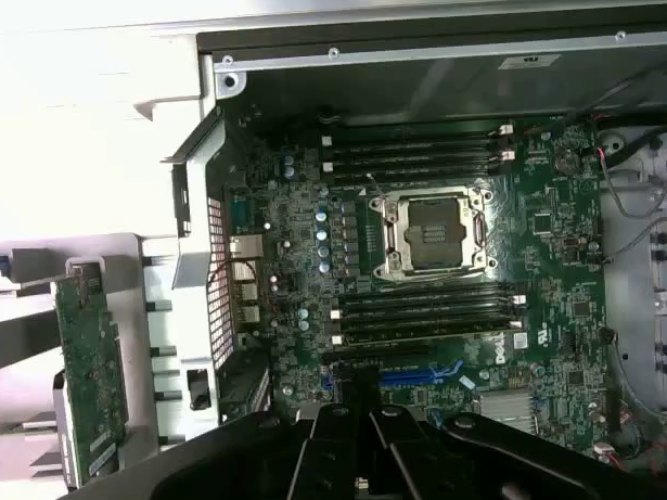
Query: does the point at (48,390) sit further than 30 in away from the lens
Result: no
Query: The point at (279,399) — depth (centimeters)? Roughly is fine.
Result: 35
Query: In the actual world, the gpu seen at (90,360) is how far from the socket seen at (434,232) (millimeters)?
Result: 281
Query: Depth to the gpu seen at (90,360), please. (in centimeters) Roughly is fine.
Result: 31
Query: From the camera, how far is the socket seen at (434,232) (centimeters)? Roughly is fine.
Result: 35
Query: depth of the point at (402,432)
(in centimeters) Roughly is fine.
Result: 10
